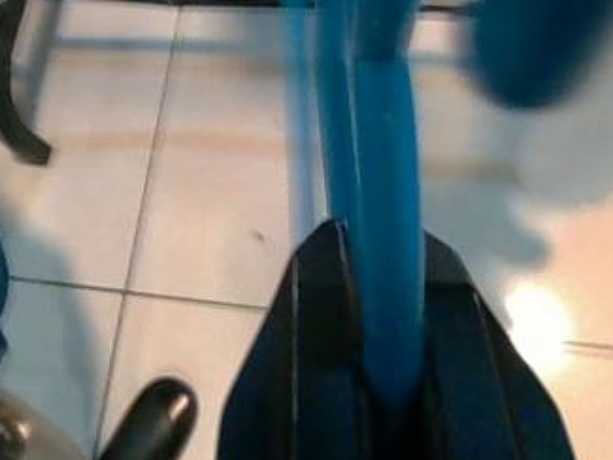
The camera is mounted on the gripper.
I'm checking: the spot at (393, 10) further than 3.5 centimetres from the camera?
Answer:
Yes
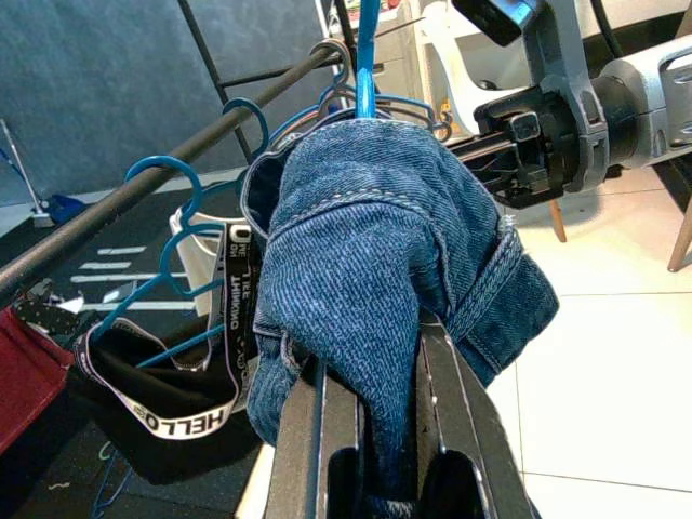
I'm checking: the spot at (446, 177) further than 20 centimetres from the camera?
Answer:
No
